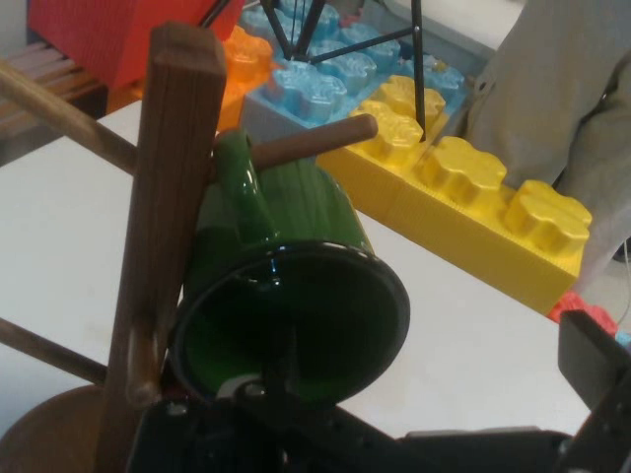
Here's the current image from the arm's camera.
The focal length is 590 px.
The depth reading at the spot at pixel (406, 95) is 108.8 centimeters.
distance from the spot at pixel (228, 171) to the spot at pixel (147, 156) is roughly 2.6 centimeters
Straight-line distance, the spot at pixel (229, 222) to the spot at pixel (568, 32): 86.3 centimeters.
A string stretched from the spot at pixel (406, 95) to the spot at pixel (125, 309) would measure 92.6 centimeters.
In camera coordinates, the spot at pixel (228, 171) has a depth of 20.1 centimeters.
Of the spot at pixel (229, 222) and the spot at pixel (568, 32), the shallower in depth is the spot at pixel (229, 222).
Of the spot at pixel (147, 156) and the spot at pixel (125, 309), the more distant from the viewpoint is the spot at pixel (125, 309).
